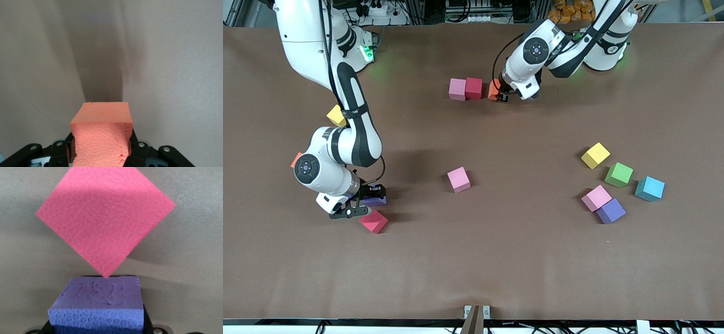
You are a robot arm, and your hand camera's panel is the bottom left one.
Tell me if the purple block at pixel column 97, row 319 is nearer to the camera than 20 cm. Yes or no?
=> Yes
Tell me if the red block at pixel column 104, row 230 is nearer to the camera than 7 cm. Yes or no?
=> No
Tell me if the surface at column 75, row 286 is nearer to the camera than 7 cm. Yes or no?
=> No
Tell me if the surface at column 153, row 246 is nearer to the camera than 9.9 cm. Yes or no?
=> No
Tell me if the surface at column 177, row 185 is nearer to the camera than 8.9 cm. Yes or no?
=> No
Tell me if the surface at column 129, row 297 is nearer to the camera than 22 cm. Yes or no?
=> Yes
